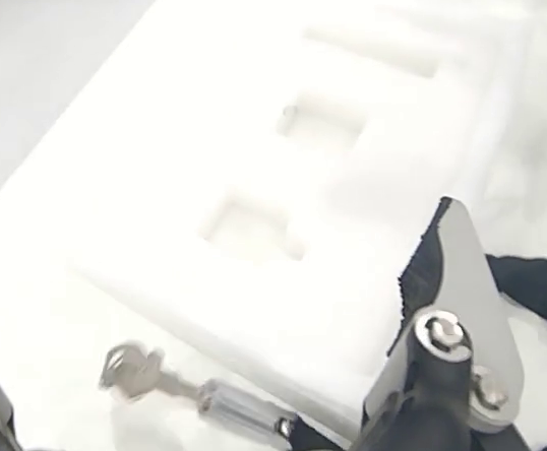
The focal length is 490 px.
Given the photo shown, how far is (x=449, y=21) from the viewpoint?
37.4 centimetres

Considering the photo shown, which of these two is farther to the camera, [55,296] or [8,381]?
[55,296]

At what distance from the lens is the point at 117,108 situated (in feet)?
1.170

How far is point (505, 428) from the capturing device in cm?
9.2

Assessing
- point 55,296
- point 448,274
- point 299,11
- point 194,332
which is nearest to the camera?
point 448,274

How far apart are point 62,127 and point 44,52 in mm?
1129

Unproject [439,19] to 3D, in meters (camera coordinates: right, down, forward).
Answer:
(0.125, -0.154, 0.374)

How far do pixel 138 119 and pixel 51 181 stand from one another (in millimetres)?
80

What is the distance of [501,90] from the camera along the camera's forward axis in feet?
1.122

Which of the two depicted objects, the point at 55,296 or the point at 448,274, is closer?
the point at 448,274

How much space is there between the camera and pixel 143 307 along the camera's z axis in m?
0.262

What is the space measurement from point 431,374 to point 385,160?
0.778 feet

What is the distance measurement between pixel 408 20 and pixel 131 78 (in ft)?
0.719

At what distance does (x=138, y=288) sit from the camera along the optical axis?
0.257 meters

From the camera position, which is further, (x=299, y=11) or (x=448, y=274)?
(x=299, y=11)

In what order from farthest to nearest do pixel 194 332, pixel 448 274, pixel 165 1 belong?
pixel 165 1 > pixel 194 332 > pixel 448 274

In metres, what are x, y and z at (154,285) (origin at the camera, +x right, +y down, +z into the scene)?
(-0.063, 0.033, 0.257)

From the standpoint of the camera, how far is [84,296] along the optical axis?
11.04 inches

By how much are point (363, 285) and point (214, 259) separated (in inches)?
3.09

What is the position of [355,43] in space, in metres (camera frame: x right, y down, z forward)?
(0.062, -0.137, 0.368)

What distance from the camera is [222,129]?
31.9 centimetres

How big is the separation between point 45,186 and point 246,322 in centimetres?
17.5

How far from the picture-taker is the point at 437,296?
102 mm
